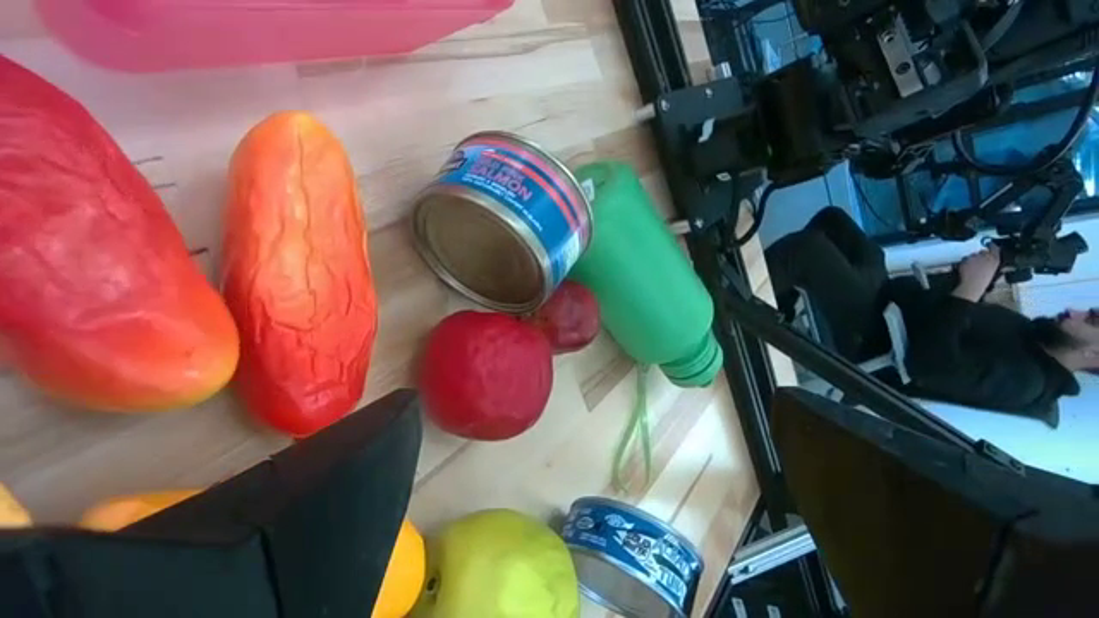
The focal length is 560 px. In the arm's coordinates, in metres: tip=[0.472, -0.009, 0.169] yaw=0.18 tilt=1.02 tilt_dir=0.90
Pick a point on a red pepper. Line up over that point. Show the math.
Red pepper: at (95, 282)
Where the gripper would land: (264, 432)
Gap right in the image ≈ -0.062 m
Gap up in the image ≈ 0.037 m
Image right, in the arm's axes = (cos(yaw), sin(yaw)) = (cos(0.18), sin(0.18)) = (0.984, 0.179)
Image up, in the arm's axes = (-sin(yaw), cos(yaw)) = (-0.179, 0.984)
Move = gap right × image right + gap up × image up = -0.062 × (0.984, 0.179) + 0.037 × (-0.179, 0.984) = (-0.068, 0.025) m
New position = tip + move = (0.472, -0.009) + (-0.068, 0.025) = (0.404, 0.016) m
Length of the move = √((-0.068)² + 0.025²) = 0.072 m
Lined up to begin with (within 0.02 m)? 0.072 ≥ 0.02, so no
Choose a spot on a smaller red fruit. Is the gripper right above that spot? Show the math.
Smaller red fruit: at (567, 316)
Where the gripper would land: (264, 432)
Gap right in the image ≈ 0.153 m
Gap up in the image ≈ 0.070 m
Image right, in the arm's axes = (cos(yaw), sin(yaw)) = (cos(0.18), sin(0.18)) = (0.984, 0.179)
Image up, in the arm's axes = (-sin(yaw), cos(yaw)) = (-0.179, 0.984)
Move = gap right × image right + gap up × image up = 0.153 × (0.984, 0.179) + 0.070 × (-0.179, 0.984) = (0.138, 0.096) m
New position = tip + move = (0.472, -0.009) + (0.138, 0.096) = (0.610, 0.087) m
Length of the move = √(0.138² + 0.096²) = 0.168 m
Lined up (within 0.02 m)? 0.168 ≥ 0.02, so no
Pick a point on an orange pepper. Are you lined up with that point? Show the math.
Orange pepper: at (296, 266)
Where the gripper would land: (264, 432)
Gap right in the image ≈ -0.009 m (measured parallel to the ground, though from here the point appears right of the landing spot)
Gap up in the image ≈ 0.055 m
Image right, in the arm's axes = (cos(yaw), sin(yaw)) = (cos(0.18), sin(0.18)) = (0.984, 0.179)
Image up, in the arm's axes = (-sin(yaw), cos(yaw)) = (-0.179, 0.984)
Move = gap right × image right + gap up × image up = -0.009 × (0.984, 0.179) + 0.055 × (-0.179, 0.984) = (-0.019, 0.053) m
New position = tip + move = (0.472, -0.009) + (-0.019, 0.053) = (0.453, 0.044) m
Length of the move = √((-0.019)² + 0.053²) = 0.056 m
Lined up (within 0.02 m)? 0.056 ≥ 0.02, so no
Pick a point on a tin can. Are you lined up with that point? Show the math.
Tin can: at (498, 217)
Where the gripper would land: (264, 432)
Gap right in the image ≈ 0.068 m
Gap up in the image ≈ 0.094 m
Image right, in the arm's axes = (cos(yaw), sin(yaw)) = (cos(0.18), sin(0.18)) = (0.984, 0.179)
Image up, in the arm's axes = (-sin(yaw), cos(yaw)) = (-0.179, 0.984)
Move = gap right × image right + gap up × image up = 0.068 × (0.984, 0.179) + 0.094 × (-0.179, 0.984) = (0.050, 0.105) m
New position = tip + move = (0.472, -0.009) + (0.050, 0.105) = (0.522, 0.096) m
Length of the move = √(0.050² + 0.105²) = 0.116 m
Lined up (within 0.02 m)? 0.116 ≥ 0.02, so no
